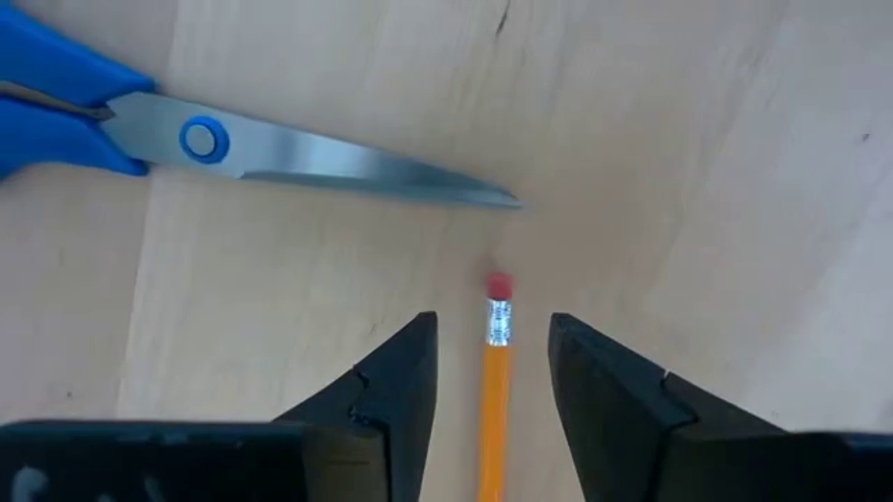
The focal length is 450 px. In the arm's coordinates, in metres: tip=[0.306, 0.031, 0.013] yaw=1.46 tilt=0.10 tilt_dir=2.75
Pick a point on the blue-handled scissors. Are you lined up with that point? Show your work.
Blue-handled scissors: at (279, 140)
Going straight down, the gripper lands at: (485, 308)
Offset right in the picture: about -0.051 m
Offset up in the picture: about 0.047 m
Picture right, in the arm's axes = (cos(yaw), sin(yaw)) = (cos(1.46), sin(1.46)) = (0.111, 0.994)
Picture up, in the arm's axes = (-sin(yaw), cos(yaw)) = (-0.994, 0.111)
Move = offset right * picture right + offset up * picture up = -0.051 * (0.111, 0.994) + 0.047 * (-0.994, 0.111) = (-0.052, -0.045) m
New position = tip + move = (0.306, 0.031) + (-0.052, -0.045) = (0.254, -0.014) m
Distance to move = sqrt((-0.052)^2 + (-0.045)^2) = 0.069 m
Lined up (within 0.02 m)? 0.069 >= 0.02, so no
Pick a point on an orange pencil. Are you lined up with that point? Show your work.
Orange pencil: at (493, 398)
Going straight down, the gripper lands at: (485, 308)
Offset right in the picture: about 0.002 m
Offset up in the picture: about -0.028 m
Picture right, in the arm's axes = (cos(yaw), sin(yaw)) = (cos(1.46), sin(1.46)) = (0.111, 0.994)
Picture up, in the arm's axes = (-sin(yaw), cos(yaw)) = (-0.994, 0.111)
Move = offset right * picture right + offset up * picture up = 0.002 * (0.111, 0.994) + (-0.028) * (-0.994, 0.111) = (0.028, -0.001) m
New position = tip + move = (0.306, 0.031) + (0.028, -0.001) = (0.334, 0.030) m
Distance to move = sqrt(0.028^2 + (-0.001)^2) = 0.028 m
Lined up (within 0.02 m)? 0.028 >= 0.02, so no
